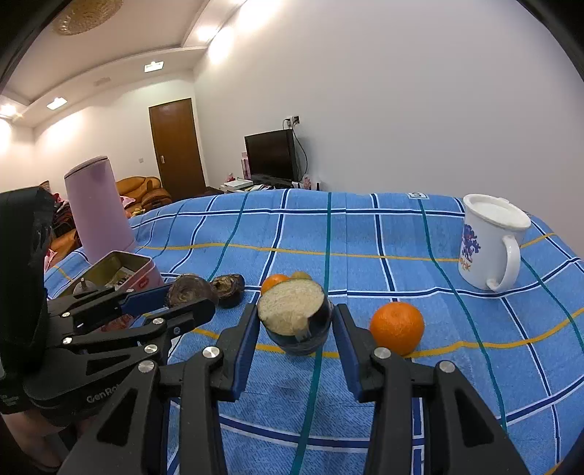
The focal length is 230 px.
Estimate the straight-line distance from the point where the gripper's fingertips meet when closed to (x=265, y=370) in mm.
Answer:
74

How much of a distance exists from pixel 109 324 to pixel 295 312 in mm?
213

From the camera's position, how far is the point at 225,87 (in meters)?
2.310

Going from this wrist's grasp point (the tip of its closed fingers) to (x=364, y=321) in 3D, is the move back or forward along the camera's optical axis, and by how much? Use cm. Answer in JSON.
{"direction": "forward", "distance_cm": 7.0}

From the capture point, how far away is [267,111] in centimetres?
187.7

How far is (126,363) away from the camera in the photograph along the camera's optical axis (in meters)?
0.068

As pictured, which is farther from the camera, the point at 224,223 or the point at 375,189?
the point at 375,189

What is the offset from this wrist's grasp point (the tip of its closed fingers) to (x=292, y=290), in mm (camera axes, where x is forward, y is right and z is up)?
(-11, -2, 16)

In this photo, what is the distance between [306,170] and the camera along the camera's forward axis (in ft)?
5.902

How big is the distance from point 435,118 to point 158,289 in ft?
4.249

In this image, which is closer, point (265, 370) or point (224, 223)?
point (265, 370)

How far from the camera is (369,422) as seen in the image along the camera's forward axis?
11.3 cm

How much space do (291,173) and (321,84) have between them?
0.773m

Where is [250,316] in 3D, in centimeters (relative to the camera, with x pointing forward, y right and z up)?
(10.6, -2.2, -3.2)

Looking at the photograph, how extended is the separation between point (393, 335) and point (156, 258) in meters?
0.393

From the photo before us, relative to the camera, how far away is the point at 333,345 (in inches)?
7.13

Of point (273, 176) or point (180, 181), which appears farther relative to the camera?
point (180, 181)

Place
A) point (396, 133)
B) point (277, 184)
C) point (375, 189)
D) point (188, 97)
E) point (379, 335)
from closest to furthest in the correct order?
point (379, 335)
point (396, 133)
point (375, 189)
point (277, 184)
point (188, 97)

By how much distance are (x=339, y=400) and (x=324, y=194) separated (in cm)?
31.2

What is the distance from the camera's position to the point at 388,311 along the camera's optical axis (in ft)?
0.546

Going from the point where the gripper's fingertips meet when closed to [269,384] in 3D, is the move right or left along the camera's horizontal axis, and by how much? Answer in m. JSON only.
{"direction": "left", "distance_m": 0.021}

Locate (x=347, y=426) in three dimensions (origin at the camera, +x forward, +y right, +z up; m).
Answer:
(0.115, 0.035, -0.118)

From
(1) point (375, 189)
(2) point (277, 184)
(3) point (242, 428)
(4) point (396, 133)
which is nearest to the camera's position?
(3) point (242, 428)

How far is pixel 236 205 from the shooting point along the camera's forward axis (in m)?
0.399

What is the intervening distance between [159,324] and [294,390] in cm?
10.6

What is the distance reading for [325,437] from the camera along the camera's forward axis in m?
0.109

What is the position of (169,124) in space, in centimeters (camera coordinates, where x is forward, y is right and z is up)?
(326.0, -238.6, 241.7)
